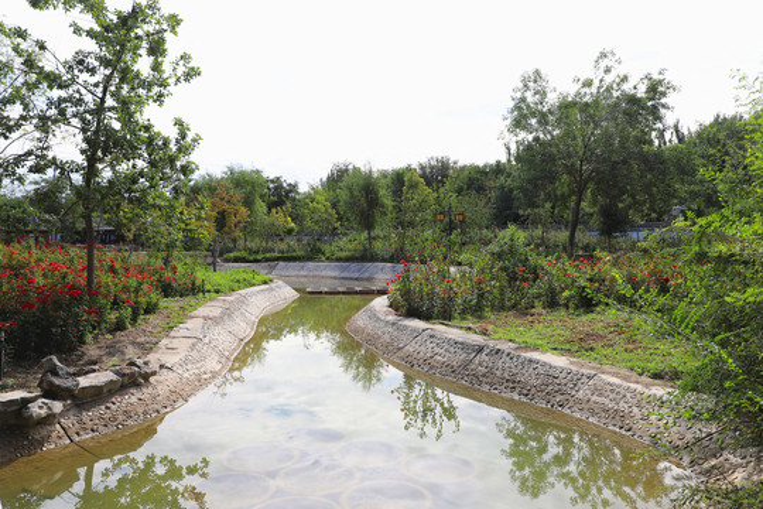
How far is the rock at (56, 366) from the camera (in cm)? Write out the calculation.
Endpoints: (41, 367), (72, 374)
True size ~ 36.7 cm
Apparent size = sqrt((72 - 41)**2 + (374 - 367)**2) = 32 px
Focal length ~ 500 px
Depth = focal length * true size / apparent size = 500 * 36.7 / 32 = 573.4 cm
